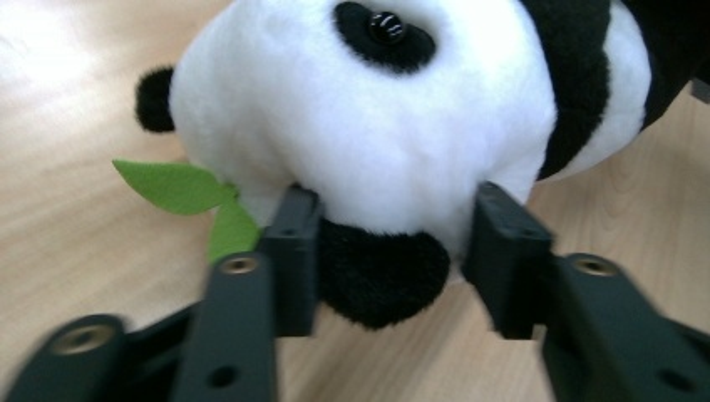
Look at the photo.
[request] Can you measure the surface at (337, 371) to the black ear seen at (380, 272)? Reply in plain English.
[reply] Looks like 2.4 inches.
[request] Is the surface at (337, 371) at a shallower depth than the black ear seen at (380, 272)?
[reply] no
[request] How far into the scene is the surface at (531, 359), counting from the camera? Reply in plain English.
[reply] The camera is 6.5 inches from the surface at (531, 359).
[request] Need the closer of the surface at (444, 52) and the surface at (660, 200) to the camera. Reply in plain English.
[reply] The surface at (444, 52), I think.
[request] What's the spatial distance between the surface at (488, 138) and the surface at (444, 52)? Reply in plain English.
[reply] 0.9 inches
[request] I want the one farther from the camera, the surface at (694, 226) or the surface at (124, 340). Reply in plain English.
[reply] My answer is the surface at (694, 226).
